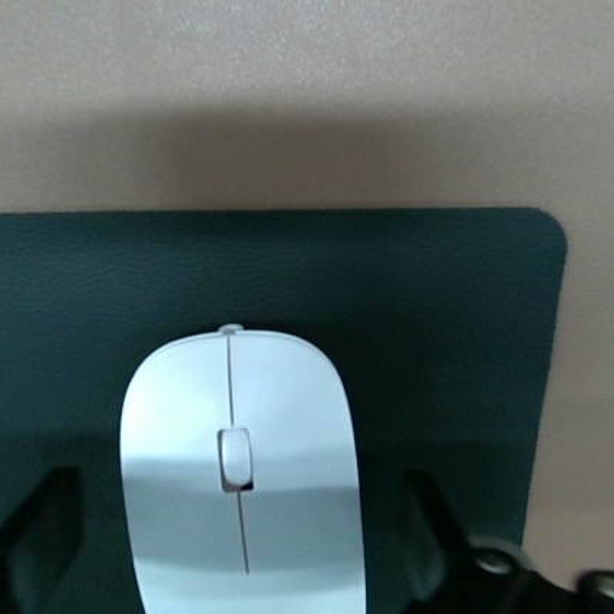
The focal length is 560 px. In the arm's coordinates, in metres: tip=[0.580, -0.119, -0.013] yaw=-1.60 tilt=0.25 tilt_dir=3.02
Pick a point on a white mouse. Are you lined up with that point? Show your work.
White mouse: at (240, 475)
Going straight down, the gripper lands at: (242, 484)
Gap right in the picture ≈ 0.002 m
Gap up in the picture ≈ 0.023 m
Picture right, in the arm's axes = (cos(yaw), sin(yaw)) = (cos(-1.60), sin(-1.60)) = (-0.029, -1.000)
Picture up, in the arm's axes = (-sin(yaw), cos(yaw)) = (1.000, -0.029)
Move = gap right × picture right + gap up × picture up = 0.002 × (-0.029, -1.000) + 0.023 × (1.000, -0.029) = (0.023, -0.003) m
New position = tip + move = (0.580, -0.119) + (0.023, -0.003) = (0.603, -0.122) m
Distance to move = √(0.023² + (-0.003)²) = 0.023 m
Lined up (within 0.02 m)? 0.023 ≥ 0.02, so no
